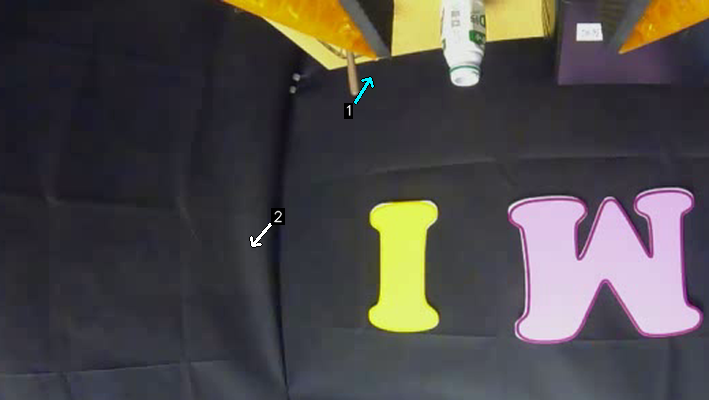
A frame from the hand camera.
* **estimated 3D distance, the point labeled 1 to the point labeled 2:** 54.8 cm
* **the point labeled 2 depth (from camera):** 110.5 cm
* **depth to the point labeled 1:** 108.8 cm
